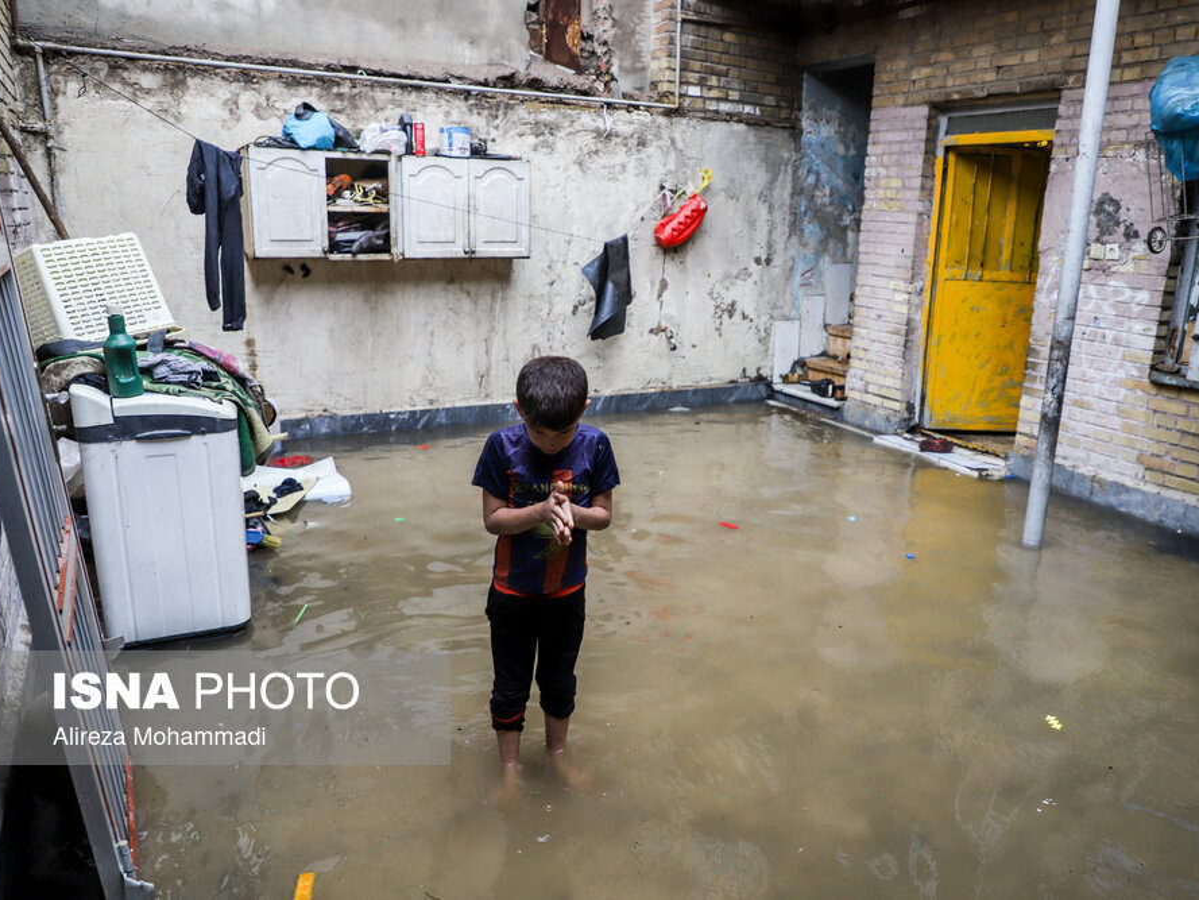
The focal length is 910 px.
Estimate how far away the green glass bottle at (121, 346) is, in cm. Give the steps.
Edges: (111, 305), (128, 397)
Physical size ≈ 35.3 cm
Apparent size = √((128 − 111)² + (397 − 305)²) = 94 px
Depth = focal length × physical size / apparent size = 910 × 35.3 / 94 = 341.7 cm
